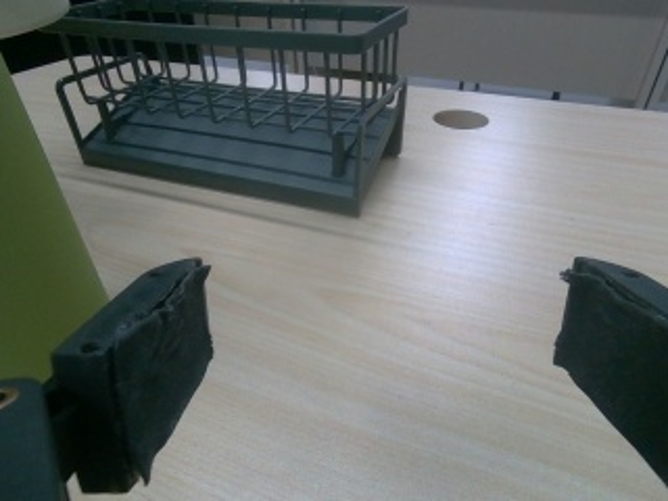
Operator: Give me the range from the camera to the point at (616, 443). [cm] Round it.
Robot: The depth is 16 centimeters.
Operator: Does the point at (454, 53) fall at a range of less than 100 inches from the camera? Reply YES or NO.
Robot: YES.
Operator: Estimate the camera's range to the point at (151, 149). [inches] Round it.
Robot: Its depth is about 13 inches.
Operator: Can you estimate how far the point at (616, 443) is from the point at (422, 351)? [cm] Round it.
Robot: My estimate is 8 centimeters.
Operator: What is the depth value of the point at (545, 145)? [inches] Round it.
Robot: It's roughly 15 inches from the lens.
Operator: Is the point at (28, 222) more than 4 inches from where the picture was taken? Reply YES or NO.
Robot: YES.
